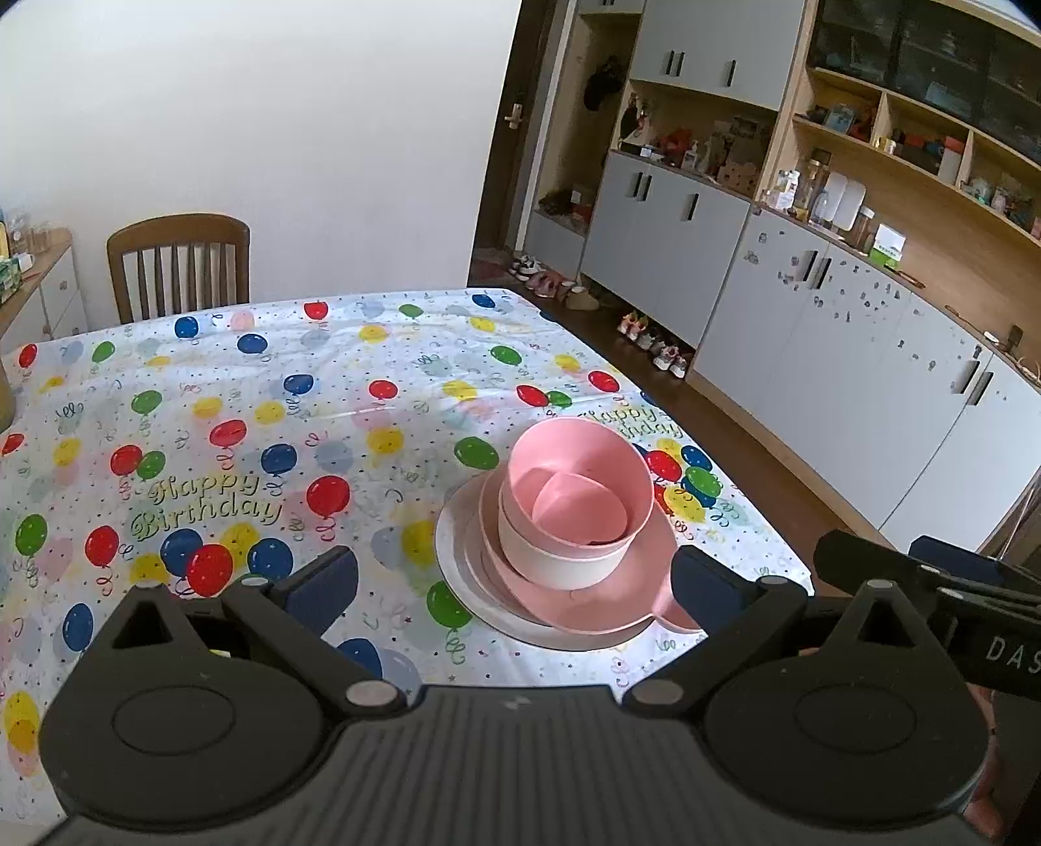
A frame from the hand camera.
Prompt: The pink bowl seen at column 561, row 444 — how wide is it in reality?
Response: 11.4 cm

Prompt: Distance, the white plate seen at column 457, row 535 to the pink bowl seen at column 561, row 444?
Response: 11.5 cm

